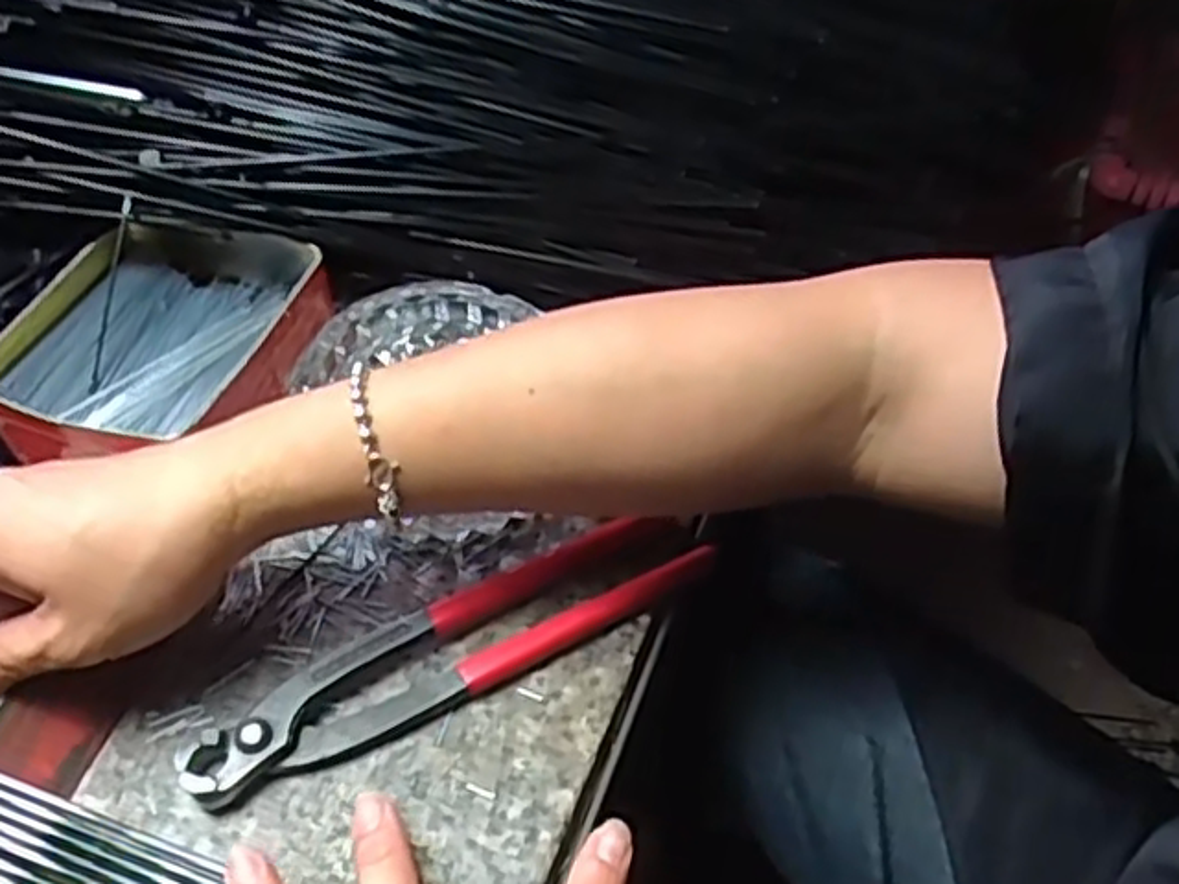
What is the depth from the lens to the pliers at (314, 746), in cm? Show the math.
Edge pixels: (188, 794), (712, 546)
Physical span parallel to the image plane: about 20.8 cm
Span in the image = sqrt((712 - 188)^2 + (794 - 546)^2) = 580 px
Focal length: about 1050 px
Depth = focal length * physical span / span in the image = 1050 * 20.8 / 580 = 37.7 cm
